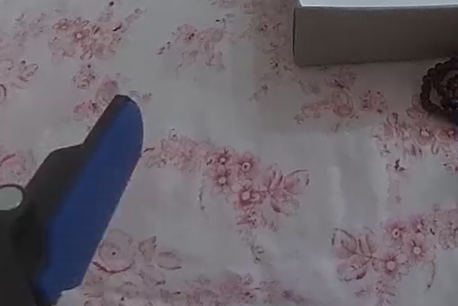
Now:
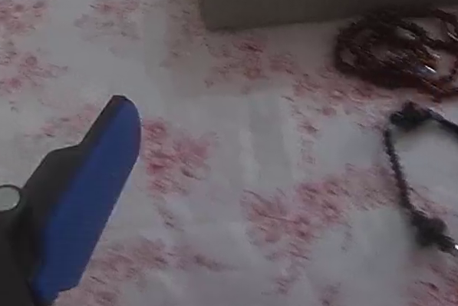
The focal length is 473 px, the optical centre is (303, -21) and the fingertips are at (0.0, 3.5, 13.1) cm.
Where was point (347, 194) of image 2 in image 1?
[433, 233]
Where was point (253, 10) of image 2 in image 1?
[345, 48]
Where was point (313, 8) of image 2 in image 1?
[401, 48]
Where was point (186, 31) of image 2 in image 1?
[275, 65]
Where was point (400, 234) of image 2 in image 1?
out of view
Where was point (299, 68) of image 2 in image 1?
[388, 108]
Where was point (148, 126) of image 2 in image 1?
[236, 160]
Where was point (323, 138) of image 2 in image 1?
[410, 178]
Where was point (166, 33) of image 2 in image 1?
[254, 66]
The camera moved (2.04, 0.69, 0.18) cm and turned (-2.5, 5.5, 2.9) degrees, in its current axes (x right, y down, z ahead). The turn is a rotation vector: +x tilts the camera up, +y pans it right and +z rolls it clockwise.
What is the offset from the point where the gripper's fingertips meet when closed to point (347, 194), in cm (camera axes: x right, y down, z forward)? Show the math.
In image 1: (433, 233)
Lens distortion: too large to triangulate
Estimated depth ≈ 14.9 cm
Right of the camera ≈ 1.5 cm
Down from the camera ≈ 7.3 cm
Offset = (right, down, depth) - fingertips = (1.5, 7.3, 14.9) - (0.0, 3.5, 13.1) = (1.5, 3.8, 1.8) cm
Between the fingers? no
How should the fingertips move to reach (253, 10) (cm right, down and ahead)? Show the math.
In image 1: (345, 48)
Lens distortion: small
Without the rotation = (345, 48) rotated by (2.5, -5.5, -2.9) degrees = (302, 26)
Disparity in x = 302 - 253 = 49 px
Pixels from centre = 302 - 303 = -1 px
Depth = (focal length * move right - pixels from centre * move ahead) / disparity = (473 * 2.04 - (-1) * 0.18) / 49 = (964.92 - (-0.18)) / 49 = 965.1 / 49 = 19.7 cm
Right of the camera = (x - centre x) * depth / focal length = (253 - 303) * 19.7 / 473 = -2.1 cm
Down from the camera = (y - centre y) * depth / focal length = (10 - (-21)) * 19.7 / 473 = 1.3 cm
Offset = (right, down, depth) - fingertips = (-2.1, 1.3, 19.7) - (0.0, 3.5, 13.1) = (-2.1, -2.2, 6.6) cm
Between the fingers? no
